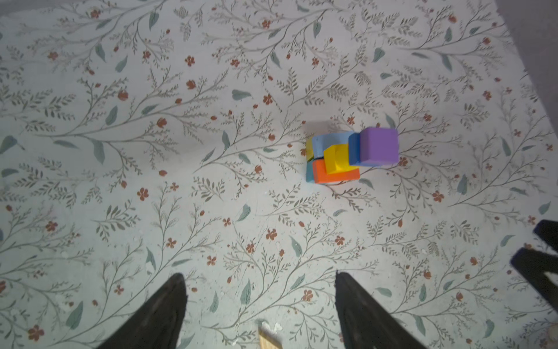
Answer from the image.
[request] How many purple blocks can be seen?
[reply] Just one.
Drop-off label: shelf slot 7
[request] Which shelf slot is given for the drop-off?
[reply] The drop-off is shelf slot 7.
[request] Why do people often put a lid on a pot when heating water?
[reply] A lid keeps heat and steam in, so the water boils sooner.
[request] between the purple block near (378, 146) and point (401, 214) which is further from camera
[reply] point (401, 214)
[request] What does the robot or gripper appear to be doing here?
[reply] It seems to be handling or stacking small coloured blocks on a patterned surface.
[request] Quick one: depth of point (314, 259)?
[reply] approximately 29.1 centimetres
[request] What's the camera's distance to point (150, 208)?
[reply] approximately 28.7 centimetres
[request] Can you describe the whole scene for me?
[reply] A pale cloth with a pattern of leafy vines and small reddish flowers fills most of the view. A cluster of colourful blocks sits right of centre, and dark, blurry gripper fingers show at the bottom edge. Another dark shape comes in from the right, and a small tan object pokes in at the bottom.
